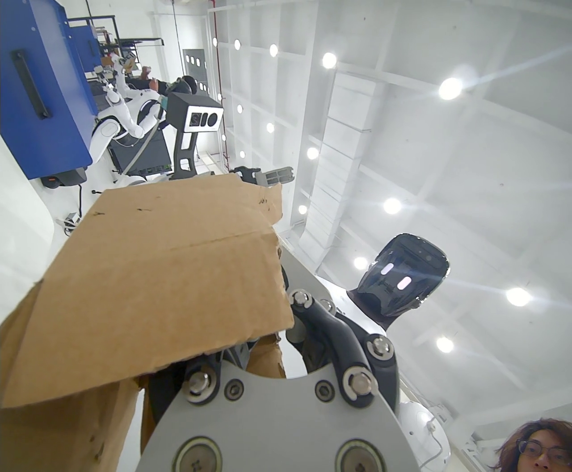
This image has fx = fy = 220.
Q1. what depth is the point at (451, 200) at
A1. ~434 centimetres

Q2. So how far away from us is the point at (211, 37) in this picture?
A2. ~692 centimetres

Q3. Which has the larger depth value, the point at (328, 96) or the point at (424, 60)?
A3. the point at (328, 96)

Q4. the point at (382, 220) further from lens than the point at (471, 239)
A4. yep

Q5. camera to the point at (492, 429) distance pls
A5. ~485 centimetres

